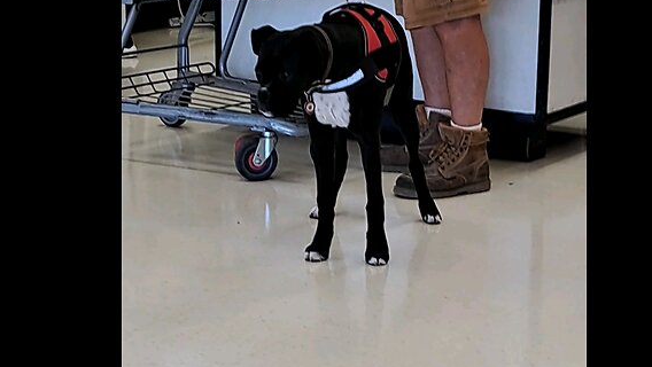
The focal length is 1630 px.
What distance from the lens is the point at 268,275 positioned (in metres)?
3.54

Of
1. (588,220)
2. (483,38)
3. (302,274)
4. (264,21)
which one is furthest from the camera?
(264,21)

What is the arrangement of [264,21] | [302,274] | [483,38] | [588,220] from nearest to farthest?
[588,220] < [302,274] < [483,38] < [264,21]

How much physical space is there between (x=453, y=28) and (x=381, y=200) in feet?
2.93

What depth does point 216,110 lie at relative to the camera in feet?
15.2

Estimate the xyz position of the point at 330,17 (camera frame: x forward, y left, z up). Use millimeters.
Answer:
(3525, -9, 359)

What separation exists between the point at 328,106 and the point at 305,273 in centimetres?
37

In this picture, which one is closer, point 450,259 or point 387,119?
point 450,259

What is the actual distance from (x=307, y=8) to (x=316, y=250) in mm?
1592

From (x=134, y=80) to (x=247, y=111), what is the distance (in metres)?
1.18

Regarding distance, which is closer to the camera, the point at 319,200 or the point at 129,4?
the point at 319,200

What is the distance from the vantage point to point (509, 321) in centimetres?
319

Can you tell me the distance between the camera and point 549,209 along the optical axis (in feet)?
13.7

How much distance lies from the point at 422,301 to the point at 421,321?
148mm

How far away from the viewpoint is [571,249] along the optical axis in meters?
3.76

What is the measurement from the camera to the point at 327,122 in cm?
351

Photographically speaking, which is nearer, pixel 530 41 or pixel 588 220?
pixel 588 220

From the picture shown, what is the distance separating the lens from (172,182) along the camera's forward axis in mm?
4457

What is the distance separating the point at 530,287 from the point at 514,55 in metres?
1.41

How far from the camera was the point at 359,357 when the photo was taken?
2.97 metres

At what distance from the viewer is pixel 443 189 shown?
4.28 metres

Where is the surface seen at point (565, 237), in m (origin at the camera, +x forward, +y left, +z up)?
(3.87, -0.57, -0.13)

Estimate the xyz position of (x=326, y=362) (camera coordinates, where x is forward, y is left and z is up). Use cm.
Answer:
(293, 0, -32)
